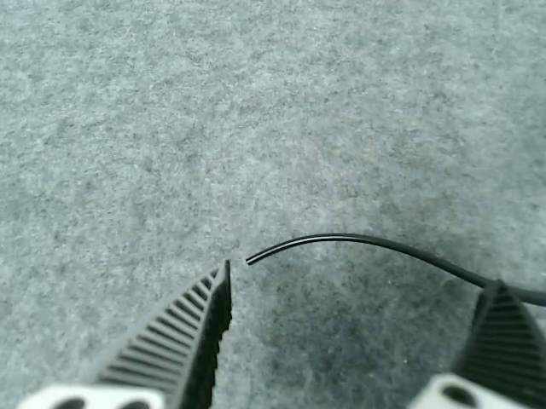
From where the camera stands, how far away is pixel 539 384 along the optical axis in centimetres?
6.8

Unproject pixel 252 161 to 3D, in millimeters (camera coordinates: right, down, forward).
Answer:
(-10, -22, 194)

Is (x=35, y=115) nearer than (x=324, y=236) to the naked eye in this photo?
No

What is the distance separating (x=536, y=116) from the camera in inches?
7.56

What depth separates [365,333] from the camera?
15.6 cm

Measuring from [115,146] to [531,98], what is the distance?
217 millimetres

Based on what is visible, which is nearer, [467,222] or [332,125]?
[467,222]

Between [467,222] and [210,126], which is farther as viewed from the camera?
[210,126]

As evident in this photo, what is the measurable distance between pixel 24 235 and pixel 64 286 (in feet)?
0.120

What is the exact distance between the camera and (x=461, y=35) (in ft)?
0.718

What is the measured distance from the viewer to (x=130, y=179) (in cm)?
19.6

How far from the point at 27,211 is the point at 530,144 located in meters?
0.249

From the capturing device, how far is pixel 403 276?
0.165 metres

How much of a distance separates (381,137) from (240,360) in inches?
4.92

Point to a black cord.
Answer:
(358, 241)

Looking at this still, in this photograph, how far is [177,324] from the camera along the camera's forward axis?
0.303 ft

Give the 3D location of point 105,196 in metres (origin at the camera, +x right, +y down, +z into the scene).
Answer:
(-0.083, -0.005, 0.193)

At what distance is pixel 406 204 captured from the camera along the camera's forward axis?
179mm
